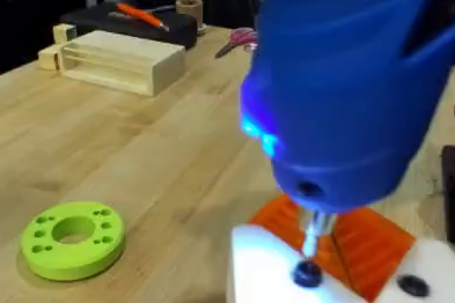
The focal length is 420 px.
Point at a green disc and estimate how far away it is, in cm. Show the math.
Pixel: (72, 241)
Edge pixels: (21, 241), (123, 241)
Span in pixels = 123 - 21 = 102 px
Physical span ≈ 8.6 cm
Distance = focal length × physical span / span in pixels = 420 × 8.6 / 102 = 35.4 cm
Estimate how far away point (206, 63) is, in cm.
81.2
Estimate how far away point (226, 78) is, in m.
0.754
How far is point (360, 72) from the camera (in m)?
0.103
